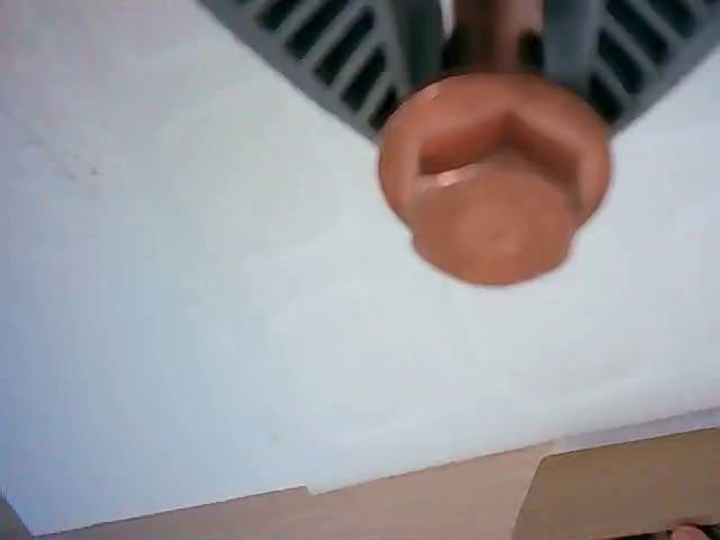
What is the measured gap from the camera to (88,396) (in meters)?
0.23

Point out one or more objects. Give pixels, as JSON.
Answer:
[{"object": "bolt", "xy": [496, 186]}]

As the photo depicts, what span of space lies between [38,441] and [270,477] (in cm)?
10.2

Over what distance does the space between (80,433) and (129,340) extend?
4.5 centimetres

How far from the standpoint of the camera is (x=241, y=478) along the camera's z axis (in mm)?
238

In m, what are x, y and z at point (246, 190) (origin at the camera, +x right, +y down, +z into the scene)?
(-0.053, -0.039, 0.271)

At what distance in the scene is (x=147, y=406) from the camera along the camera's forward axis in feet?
0.78

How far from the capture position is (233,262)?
27.6 centimetres

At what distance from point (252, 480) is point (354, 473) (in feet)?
0.16

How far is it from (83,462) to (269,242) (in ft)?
0.44

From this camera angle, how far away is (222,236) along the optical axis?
0.28 metres

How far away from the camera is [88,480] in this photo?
220mm

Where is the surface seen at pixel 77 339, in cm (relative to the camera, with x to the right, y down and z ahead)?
(-12.7, 3.5, 24.1)

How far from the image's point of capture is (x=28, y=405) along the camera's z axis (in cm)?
22.5

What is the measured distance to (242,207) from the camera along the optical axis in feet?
0.90
